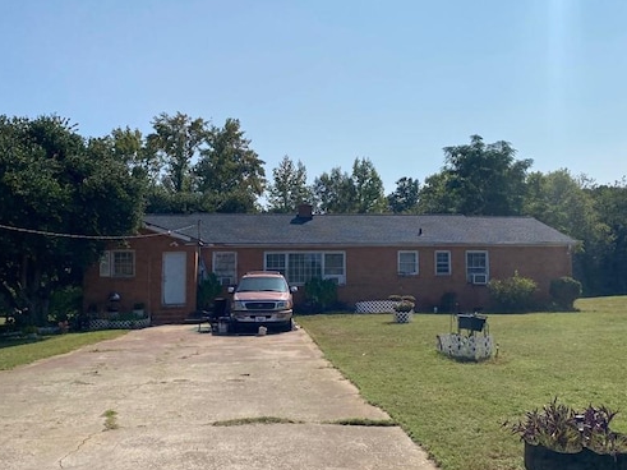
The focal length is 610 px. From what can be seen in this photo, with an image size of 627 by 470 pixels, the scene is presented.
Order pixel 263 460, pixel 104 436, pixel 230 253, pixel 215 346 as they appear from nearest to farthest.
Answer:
pixel 263 460 < pixel 104 436 < pixel 215 346 < pixel 230 253

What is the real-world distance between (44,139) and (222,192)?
31.7 metres

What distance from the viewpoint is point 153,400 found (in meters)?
8.35

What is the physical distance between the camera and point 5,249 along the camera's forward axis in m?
18.2

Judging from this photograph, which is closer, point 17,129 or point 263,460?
point 263,460

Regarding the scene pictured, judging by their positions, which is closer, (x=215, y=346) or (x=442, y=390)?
(x=442, y=390)

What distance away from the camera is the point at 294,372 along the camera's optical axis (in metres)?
10.5

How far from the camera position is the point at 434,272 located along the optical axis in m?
26.8

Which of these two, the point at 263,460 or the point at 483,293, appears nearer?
the point at 263,460

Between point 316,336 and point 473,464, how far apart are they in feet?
37.1

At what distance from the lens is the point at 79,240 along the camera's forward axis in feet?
65.3

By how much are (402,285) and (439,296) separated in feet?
5.80

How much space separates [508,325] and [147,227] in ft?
42.7

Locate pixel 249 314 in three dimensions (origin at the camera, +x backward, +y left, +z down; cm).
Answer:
(-1778, 185, 231)

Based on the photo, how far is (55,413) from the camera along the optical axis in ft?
25.2

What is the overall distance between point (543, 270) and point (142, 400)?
23.0 meters

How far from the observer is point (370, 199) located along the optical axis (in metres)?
62.2

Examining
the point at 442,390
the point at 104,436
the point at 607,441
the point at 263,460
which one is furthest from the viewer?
the point at 442,390

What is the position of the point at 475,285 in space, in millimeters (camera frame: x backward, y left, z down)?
(-27100, -7185, 2237)

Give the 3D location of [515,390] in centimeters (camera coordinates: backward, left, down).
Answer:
(-813, -269, 207)

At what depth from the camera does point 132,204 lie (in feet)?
68.4

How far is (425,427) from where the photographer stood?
6345 millimetres

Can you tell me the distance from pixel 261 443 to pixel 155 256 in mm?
17551
